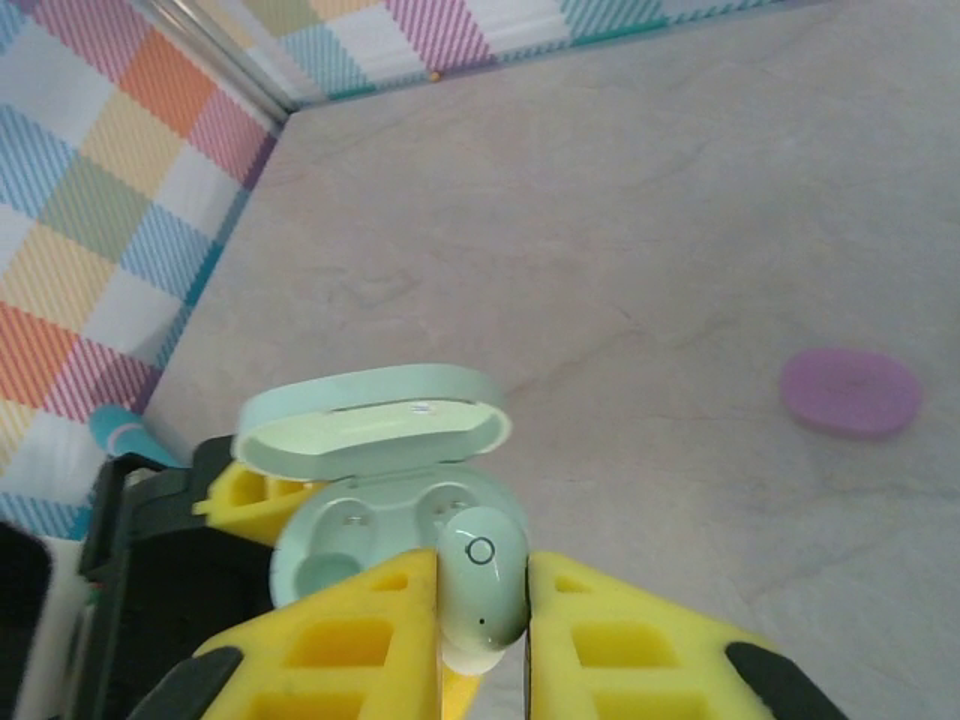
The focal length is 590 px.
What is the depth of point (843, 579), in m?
0.277
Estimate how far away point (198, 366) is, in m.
0.628
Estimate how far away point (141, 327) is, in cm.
69.0
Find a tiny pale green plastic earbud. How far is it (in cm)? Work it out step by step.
Position in the image: (482, 546)
Edges: (481, 507), (484, 671)
Apparent size = √((484 - 481)² + (671 - 507)²) = 164 px
Actual size ≈ 2.5 cm
Depth = focal length × actual size / apparent size = 590 × 2.5 / 164 = 9.0 cm
